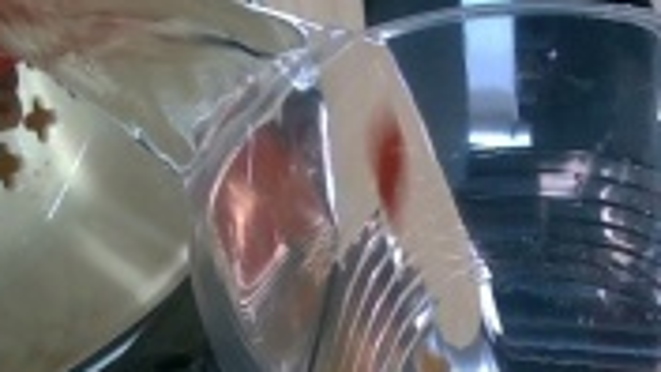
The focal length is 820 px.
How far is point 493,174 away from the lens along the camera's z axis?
0.427ft

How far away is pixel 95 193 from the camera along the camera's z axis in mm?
156

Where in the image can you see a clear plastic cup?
(565, 351)

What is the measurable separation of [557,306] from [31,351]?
0.296 feet

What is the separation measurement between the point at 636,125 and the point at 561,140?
1.3 centimetres

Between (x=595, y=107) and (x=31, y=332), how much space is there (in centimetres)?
9.6

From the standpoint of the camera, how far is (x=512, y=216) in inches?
5.37

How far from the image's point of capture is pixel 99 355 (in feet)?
0.447

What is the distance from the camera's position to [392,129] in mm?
113

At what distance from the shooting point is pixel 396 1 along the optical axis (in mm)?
1066

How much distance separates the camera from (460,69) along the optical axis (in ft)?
0.374

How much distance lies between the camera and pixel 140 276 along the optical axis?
15.1cm

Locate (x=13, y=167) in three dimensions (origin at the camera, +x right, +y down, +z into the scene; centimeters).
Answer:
(-5.2, -0.3, 14.4)

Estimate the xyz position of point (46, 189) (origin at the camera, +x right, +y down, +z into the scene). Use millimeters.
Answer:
(-49, 1, 150)

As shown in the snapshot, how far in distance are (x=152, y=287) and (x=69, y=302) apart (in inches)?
0.54
